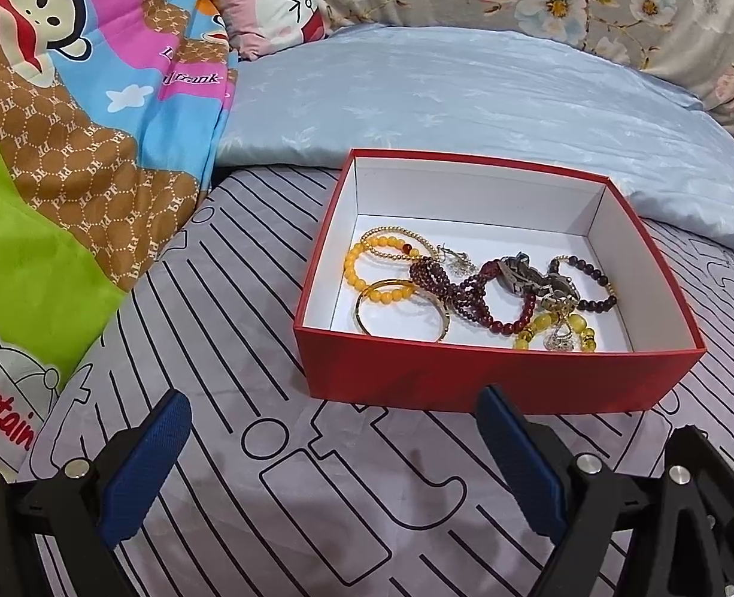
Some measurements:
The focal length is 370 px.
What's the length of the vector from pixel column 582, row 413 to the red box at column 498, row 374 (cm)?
approx 8.3 centimetres
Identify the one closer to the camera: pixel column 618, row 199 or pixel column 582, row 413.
Pixel column 582, row 413 is the nearer one.
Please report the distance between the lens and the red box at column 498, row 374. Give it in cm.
Somewhere near 16.0 centimetres.
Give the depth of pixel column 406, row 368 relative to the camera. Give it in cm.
Around 16.5 centimetres.
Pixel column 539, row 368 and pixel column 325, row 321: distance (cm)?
It comes to 12.2 centimetres.
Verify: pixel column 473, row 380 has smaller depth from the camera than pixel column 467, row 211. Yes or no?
yes
